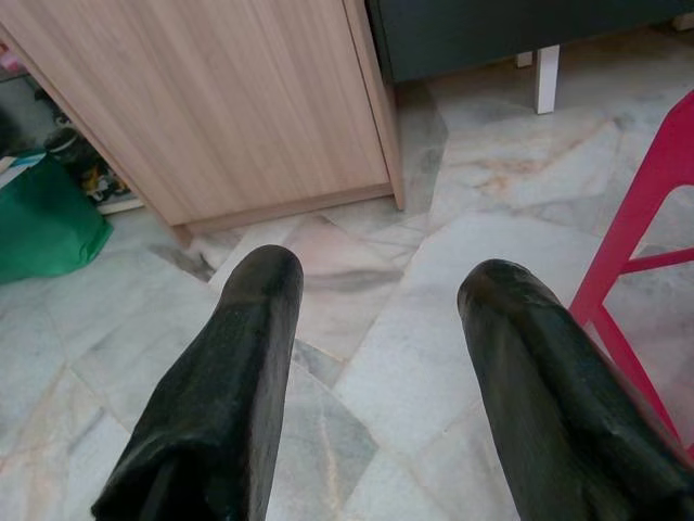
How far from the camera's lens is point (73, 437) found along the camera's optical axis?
855mm

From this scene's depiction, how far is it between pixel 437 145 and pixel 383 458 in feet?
2.497

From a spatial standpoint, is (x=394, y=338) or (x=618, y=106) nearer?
(x=394, y=338)

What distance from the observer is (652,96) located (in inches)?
40.01

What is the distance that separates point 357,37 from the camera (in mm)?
710

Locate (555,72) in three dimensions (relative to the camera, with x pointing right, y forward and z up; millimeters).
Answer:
(473, 992, 433)

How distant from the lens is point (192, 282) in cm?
103.6

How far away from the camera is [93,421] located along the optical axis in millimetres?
865

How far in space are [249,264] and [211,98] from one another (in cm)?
79.2

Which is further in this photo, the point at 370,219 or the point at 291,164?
the point at 370,219

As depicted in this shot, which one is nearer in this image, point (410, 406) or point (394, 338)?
point (410, 406)

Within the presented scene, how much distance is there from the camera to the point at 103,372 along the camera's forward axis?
93.5cm

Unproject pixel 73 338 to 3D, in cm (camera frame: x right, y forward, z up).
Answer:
(-64.4, 102.6, -17.8)

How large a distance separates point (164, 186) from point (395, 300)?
1.825 feet

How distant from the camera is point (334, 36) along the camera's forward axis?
70.5 cm

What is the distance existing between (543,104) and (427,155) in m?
0.304

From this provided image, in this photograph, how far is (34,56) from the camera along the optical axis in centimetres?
74.0

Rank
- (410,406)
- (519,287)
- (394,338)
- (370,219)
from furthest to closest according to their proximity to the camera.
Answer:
(370,219), (394,338), (410,406), (519,287)

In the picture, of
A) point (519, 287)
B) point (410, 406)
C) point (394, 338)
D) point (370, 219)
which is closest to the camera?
point (519, 287)

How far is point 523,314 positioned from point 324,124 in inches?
31.74

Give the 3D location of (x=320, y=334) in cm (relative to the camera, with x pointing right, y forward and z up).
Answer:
(-5.4, 85.1, -14.1)

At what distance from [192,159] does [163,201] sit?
152 mm

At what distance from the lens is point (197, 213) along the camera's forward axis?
1.019 meters
